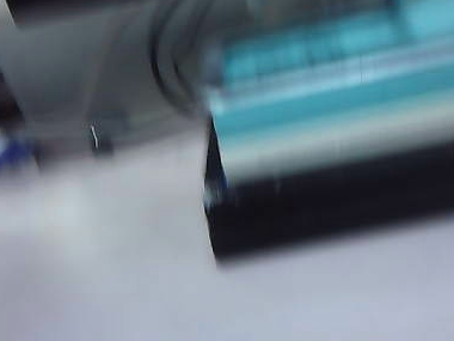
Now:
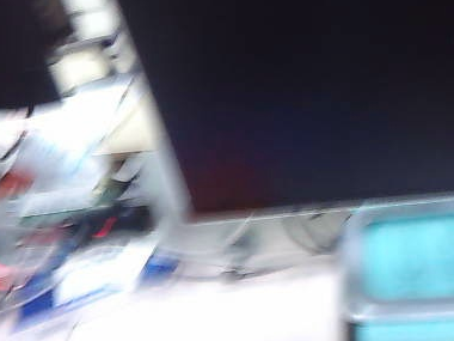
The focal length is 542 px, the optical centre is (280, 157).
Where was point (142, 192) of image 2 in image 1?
[3, 85]
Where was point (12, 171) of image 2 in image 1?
out of view
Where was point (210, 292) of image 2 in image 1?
[80, 168]
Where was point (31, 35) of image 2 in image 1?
out of view
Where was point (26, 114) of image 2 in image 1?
out of view
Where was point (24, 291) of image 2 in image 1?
out of view
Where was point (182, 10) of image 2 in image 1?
out of view
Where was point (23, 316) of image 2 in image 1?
out of view
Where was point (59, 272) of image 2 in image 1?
out of view
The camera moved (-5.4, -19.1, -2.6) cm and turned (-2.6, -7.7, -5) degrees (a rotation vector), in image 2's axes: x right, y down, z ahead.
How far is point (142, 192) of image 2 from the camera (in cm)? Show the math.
Match in image 1: (3, 85)
Lens distortion: small
Corrected for the turn = (3, 85) rotated by (2.6, 7.7, 5) degrees = (95, 45)
Disparity in y = 45 - 192 = -147 px
Pixels from centre = 45 - 157 = -112 px
Depth = (focal length × move down - pixels from centre × move ahead) / disparity = (542 × (-19.1) - (-112) × (-2.6)) / (-147) = (-10352.2 - 291.2) / (-147) = -10643.4 / (-147) = 72.4 cm
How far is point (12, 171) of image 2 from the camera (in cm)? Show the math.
Match in image 1: out of view, so can't triangulate
Depth ≈ 78.7 cm
